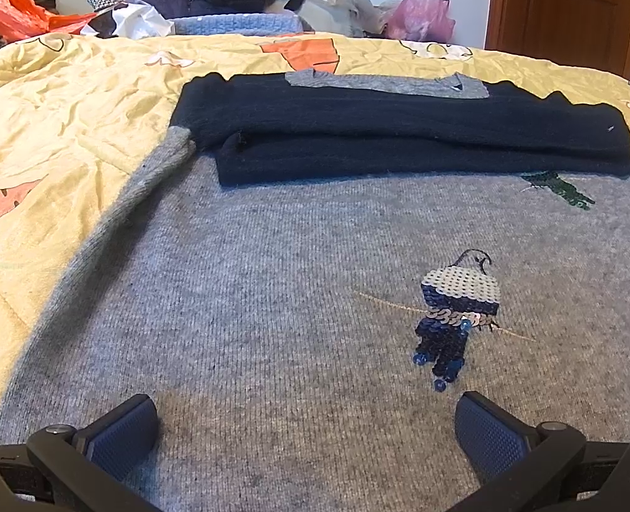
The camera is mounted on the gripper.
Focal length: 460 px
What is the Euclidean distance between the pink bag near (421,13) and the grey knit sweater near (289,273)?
That's roughly 1.942m.
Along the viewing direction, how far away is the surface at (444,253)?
0.210m from the camera.
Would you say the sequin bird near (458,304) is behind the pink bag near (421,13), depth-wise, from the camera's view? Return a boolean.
false
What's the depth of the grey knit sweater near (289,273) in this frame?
Roughly 0.194m from the viewpoint.
